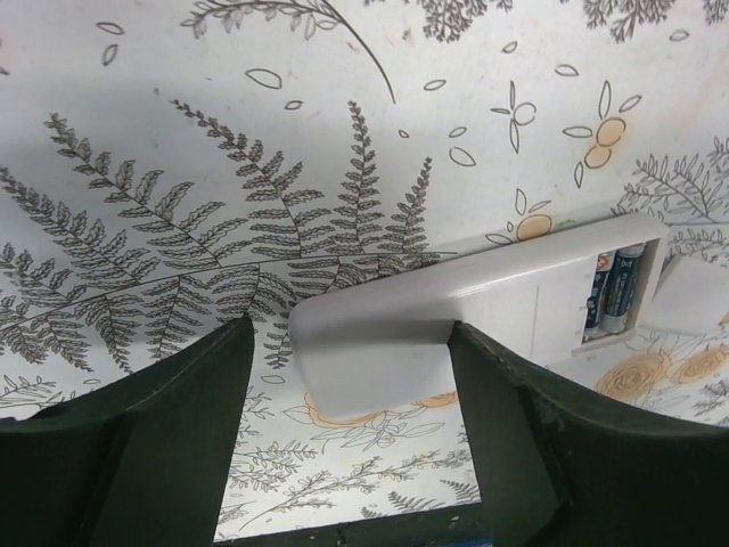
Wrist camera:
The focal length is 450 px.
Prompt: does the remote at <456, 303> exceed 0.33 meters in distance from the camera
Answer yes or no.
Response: No.

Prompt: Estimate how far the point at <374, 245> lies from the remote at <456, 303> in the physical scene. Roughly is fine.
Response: ~0.03 meters.

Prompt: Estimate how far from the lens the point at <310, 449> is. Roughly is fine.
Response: ~0.21 meters.

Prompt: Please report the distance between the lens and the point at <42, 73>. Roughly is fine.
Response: ~0.10 meters.

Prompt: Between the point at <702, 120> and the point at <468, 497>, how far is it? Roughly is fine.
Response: ~0.23 meters.

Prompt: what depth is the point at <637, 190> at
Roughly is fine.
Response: ~0.15 meters.

